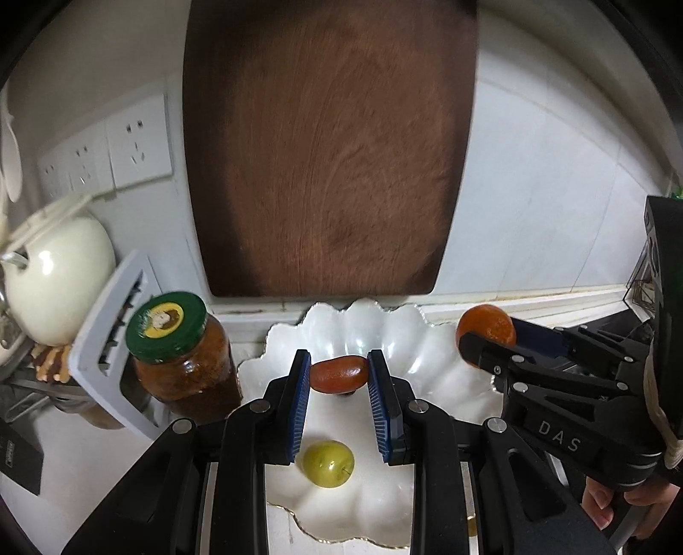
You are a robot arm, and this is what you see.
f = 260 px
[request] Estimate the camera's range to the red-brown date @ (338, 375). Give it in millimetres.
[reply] Close to 113 mm.
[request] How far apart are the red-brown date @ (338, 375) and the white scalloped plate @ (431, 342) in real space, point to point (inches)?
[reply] ~9.4 in
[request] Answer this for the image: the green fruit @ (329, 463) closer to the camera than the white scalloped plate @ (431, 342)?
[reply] Yes.
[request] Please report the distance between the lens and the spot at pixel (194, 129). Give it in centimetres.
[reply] About 17.4 cm from the camera.
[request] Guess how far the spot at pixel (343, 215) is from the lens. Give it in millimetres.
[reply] Depth: 244 mm.
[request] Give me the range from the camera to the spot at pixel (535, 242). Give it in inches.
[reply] The camera is 12.7 in from the spot at pixel (535, 242).
